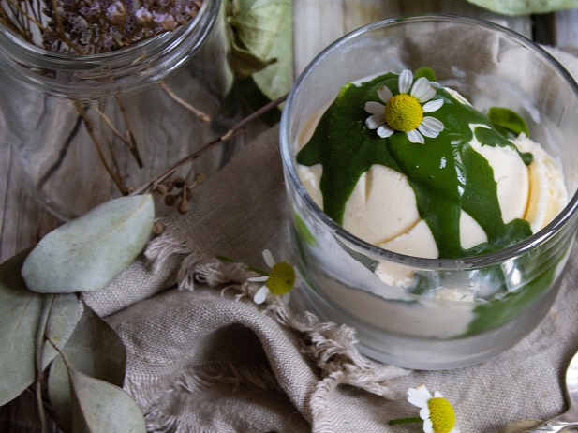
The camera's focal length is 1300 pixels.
The front-to-back separation from the glass rim located at (x=465, y=261) back to the twig located at (x=211, y=143) is 51 mm.
The z-distance from the camera to the green matcha sauce located at (x=422, y=165) is 348 mm.
From the glass rim located at (x=465, y=261) to the vanilla ice cream scoop located at (x=425, y=170) it is 30 mm.
Along the camera's viewing axis, the vanilla ice cream scoop located at (x=425, y=170) is 348 mm out.
The clear glass cup located at (x=440, y=288) appears at a camera distance of 347 mm.
The dessert in glass located at (x=436, y=186) lies at a distance from the clear glass cup located at (x=440, y=288) of about 27 mm.
The spot at pixel (x=440, y=201) is at a depth of 349 mm.
Straight-line distance, the twig located at (x=211, y=143) to the green matcha sauce located at (x=422, y=165): 72 mm.
